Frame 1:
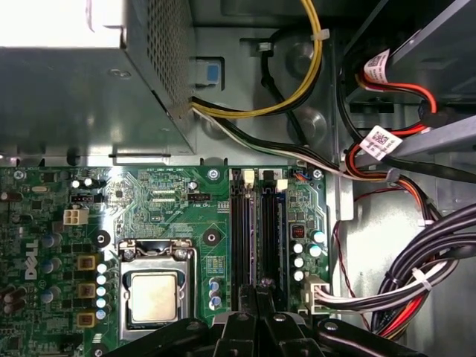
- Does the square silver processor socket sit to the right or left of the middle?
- Left.
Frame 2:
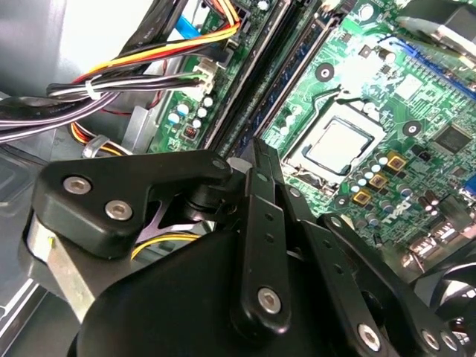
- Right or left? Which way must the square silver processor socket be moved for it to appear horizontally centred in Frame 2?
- Left.
